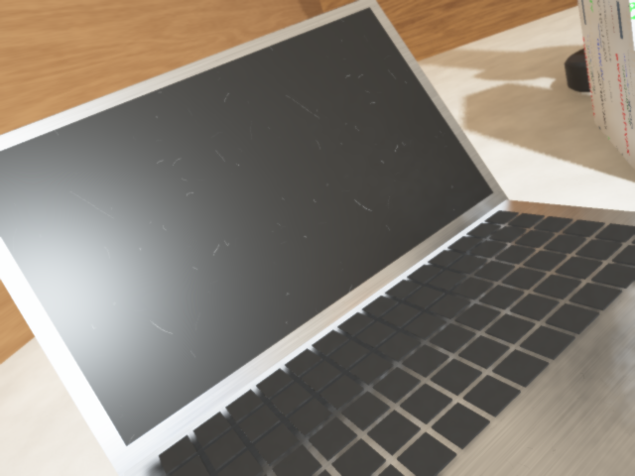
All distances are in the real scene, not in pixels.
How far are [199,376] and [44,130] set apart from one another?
0.523ft

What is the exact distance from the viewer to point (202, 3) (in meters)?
0.871

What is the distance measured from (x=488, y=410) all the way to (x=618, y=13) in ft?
0.879

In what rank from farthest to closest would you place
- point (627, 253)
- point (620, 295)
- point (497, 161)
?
point (497, 161) → point (627, 253) → point (620, 295)

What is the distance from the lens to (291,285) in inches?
10.97

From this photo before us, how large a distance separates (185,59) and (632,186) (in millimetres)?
696

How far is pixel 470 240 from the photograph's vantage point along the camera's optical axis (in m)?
0.308

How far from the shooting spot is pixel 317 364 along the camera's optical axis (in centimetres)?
25.1

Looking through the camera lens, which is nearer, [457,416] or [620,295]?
[457,416]

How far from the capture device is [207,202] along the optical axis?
276 mm

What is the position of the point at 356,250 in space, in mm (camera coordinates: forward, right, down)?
(297, 25, 8)

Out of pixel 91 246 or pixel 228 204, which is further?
pixel 228 204

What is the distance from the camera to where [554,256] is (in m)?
0.259

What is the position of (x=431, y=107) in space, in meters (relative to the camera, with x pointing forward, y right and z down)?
(0.345, 0.083, -0.096)

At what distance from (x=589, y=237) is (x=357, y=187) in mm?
139

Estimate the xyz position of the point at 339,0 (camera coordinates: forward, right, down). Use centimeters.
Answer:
(316.0, 15.0, -159.9)

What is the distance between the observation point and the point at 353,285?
29.1 centimetres

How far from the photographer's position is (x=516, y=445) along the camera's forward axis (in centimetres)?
16.7

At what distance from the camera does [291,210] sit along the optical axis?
0.953 feet

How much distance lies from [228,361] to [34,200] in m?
0.134

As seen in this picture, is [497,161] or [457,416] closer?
[457,416]

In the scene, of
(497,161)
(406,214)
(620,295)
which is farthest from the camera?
(497,161)
